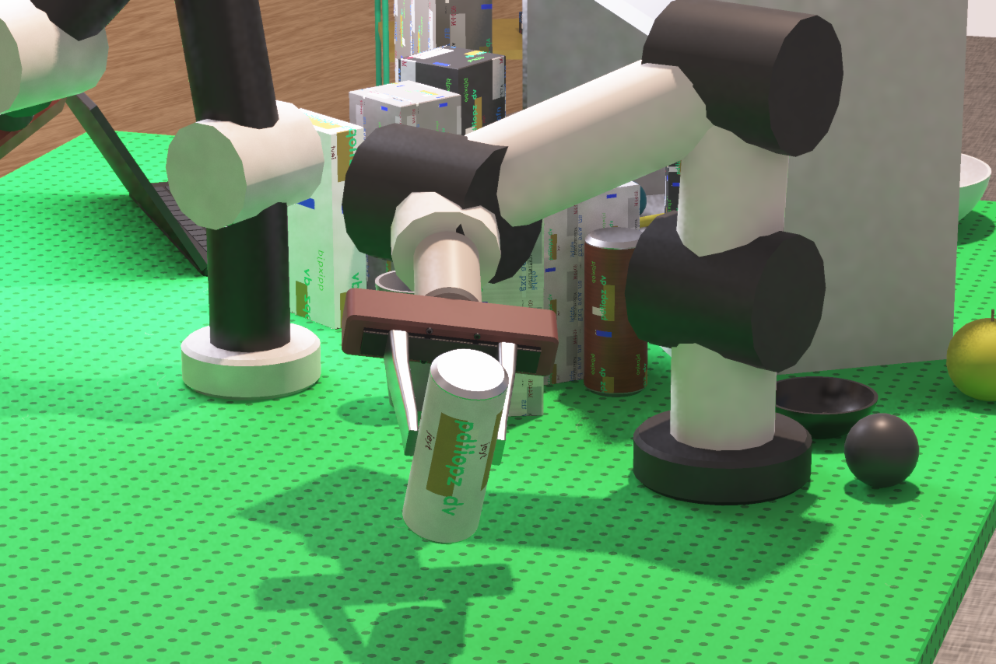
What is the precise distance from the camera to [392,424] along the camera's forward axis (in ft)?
8.051

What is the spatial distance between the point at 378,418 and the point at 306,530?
250 mm

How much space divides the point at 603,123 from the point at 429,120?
46.4cm

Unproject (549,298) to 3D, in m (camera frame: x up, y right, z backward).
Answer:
(0.028, 0.043, -2.522)

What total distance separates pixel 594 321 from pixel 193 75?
38.5 centimetres

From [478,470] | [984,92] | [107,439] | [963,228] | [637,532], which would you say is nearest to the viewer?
[478,470]

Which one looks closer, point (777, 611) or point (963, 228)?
point (777, 611)

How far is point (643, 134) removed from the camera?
87.76 inches

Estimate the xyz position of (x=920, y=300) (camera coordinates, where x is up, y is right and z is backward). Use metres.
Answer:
(0.027, 0.361, -2.585)

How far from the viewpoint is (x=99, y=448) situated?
2402 millimetres

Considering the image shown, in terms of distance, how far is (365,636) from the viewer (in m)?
2.048

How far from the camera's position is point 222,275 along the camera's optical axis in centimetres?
250.7

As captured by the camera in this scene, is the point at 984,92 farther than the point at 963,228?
Yes

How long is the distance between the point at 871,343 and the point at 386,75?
1666 millimetres

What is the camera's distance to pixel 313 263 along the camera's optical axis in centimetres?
269.5

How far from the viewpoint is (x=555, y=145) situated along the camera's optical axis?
2.235m

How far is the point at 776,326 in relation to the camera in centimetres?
225.3
